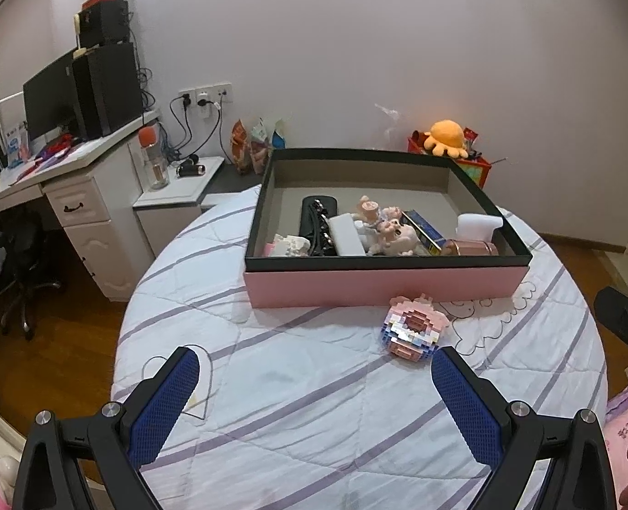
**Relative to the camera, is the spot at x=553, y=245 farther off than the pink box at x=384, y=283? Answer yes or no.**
yes

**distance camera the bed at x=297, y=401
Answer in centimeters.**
Looks like 18.5 centimeters.

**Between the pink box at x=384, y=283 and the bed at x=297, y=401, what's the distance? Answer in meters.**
About 0.121 meters apart.

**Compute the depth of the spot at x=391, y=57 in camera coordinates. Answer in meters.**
Depth: 0.909 meters.

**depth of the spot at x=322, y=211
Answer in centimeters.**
Close to 31.2 centimeters.

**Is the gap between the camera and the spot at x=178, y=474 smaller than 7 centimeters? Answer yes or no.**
no

